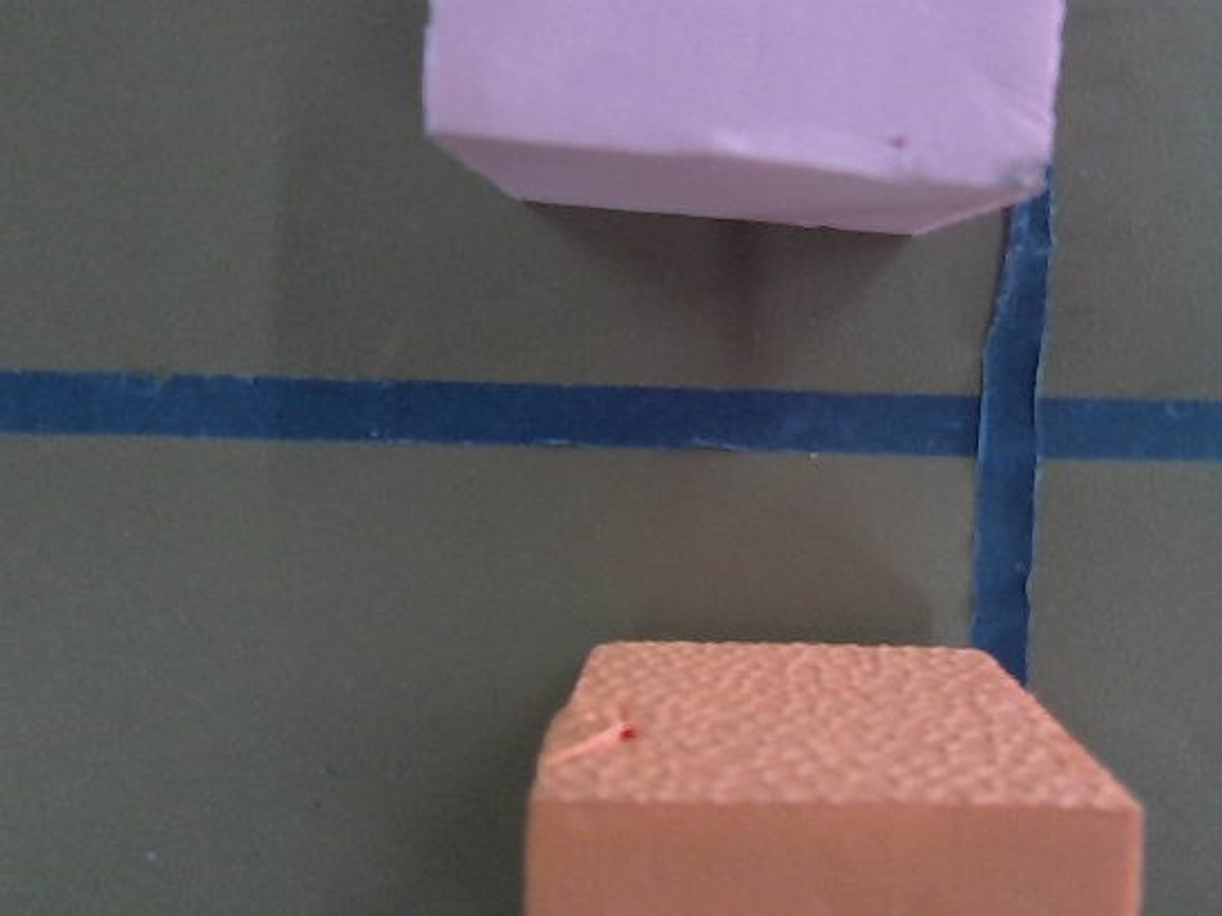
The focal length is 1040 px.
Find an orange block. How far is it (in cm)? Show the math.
Location: (722, 780)
Edges: (537, 779), (1111, 779)
Span in the image = 1111 - 537 = 574 px
Actual span ≈ 5.7 cm
Depth = focal length · actual span / span in the image = 1040 · 5.7 / 574 = 10.3 cm
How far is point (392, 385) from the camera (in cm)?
15.6
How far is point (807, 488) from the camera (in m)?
0.161
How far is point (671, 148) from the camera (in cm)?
10.0
